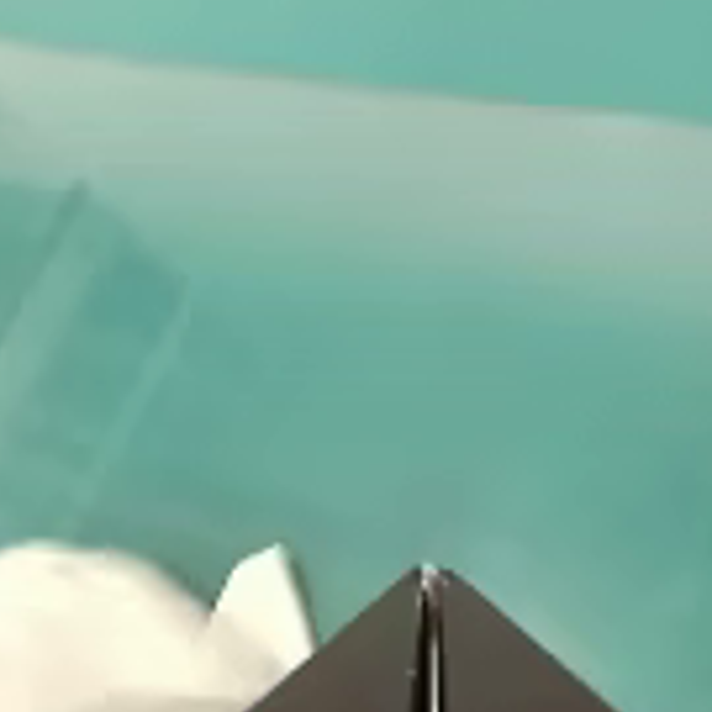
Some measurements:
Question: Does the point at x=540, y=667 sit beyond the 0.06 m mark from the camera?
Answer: yes

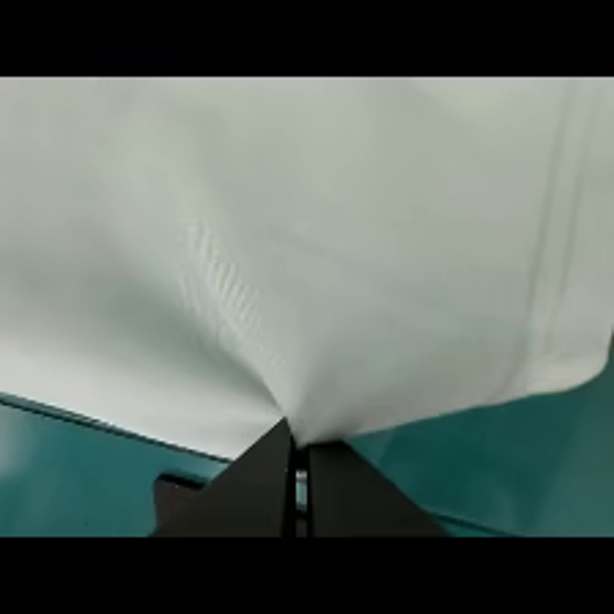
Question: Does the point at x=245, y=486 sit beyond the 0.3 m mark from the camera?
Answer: no

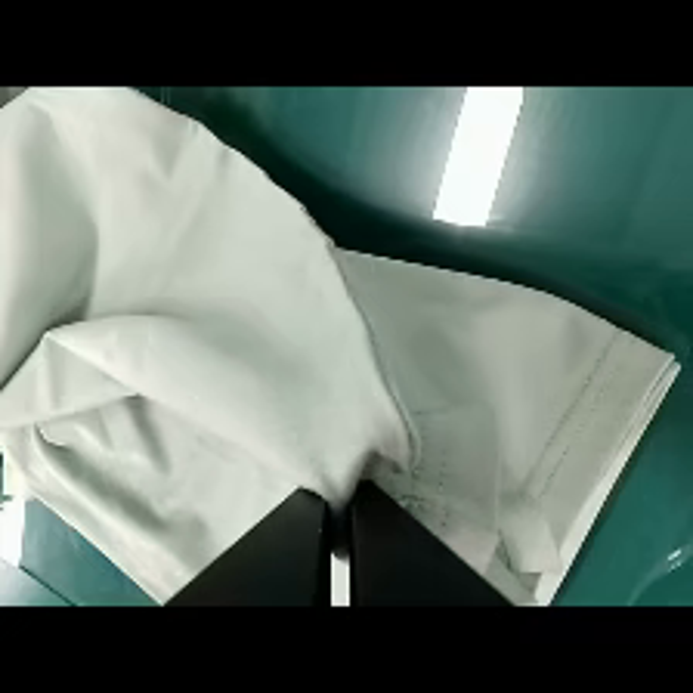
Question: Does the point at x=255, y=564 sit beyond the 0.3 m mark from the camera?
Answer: no

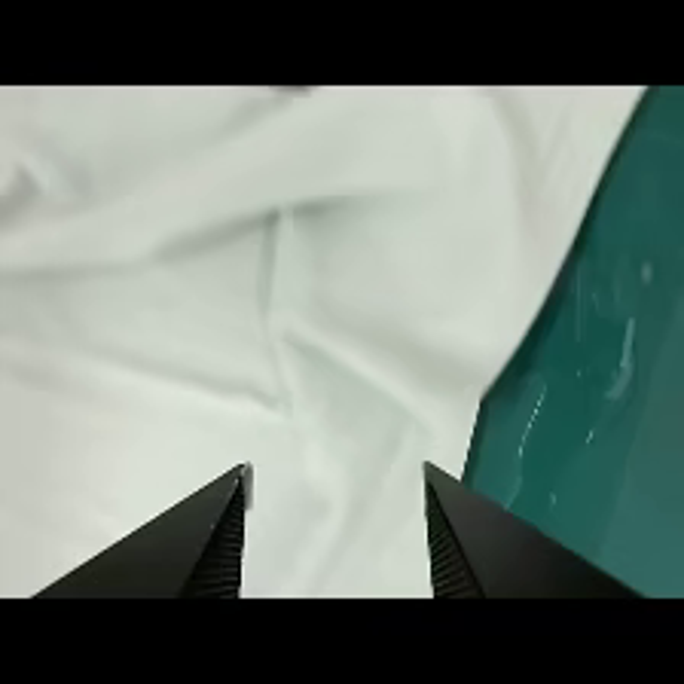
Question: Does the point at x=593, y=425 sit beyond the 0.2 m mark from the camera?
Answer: yes

